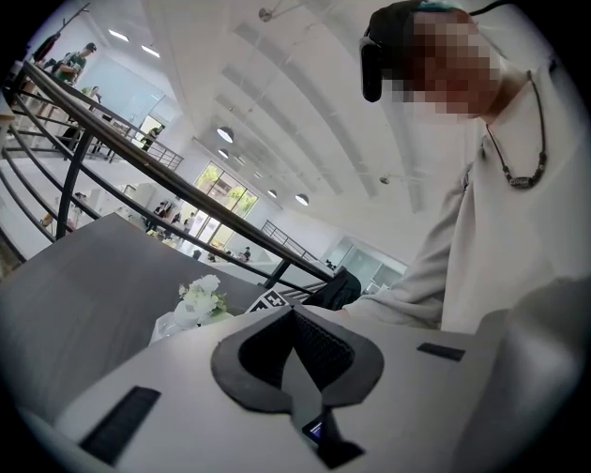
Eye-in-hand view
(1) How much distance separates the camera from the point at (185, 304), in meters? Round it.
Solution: 0.31
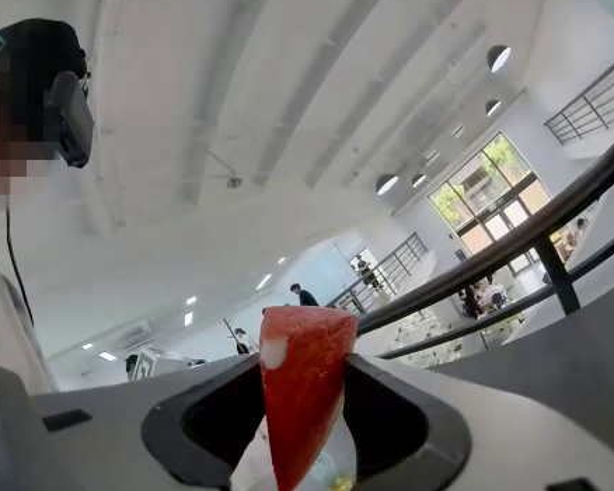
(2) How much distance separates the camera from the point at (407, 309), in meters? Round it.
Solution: 0.77
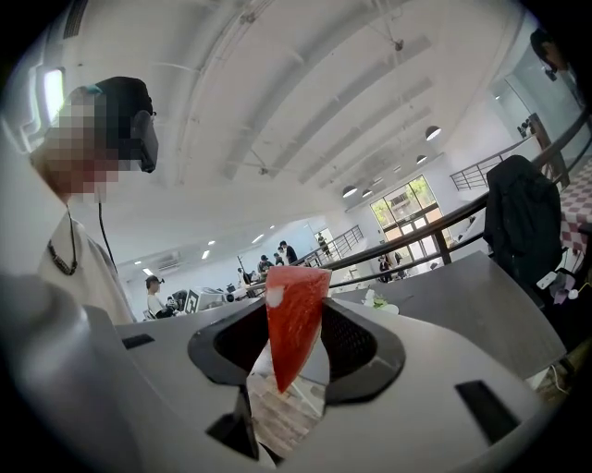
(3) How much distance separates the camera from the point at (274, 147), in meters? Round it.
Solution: 3.04
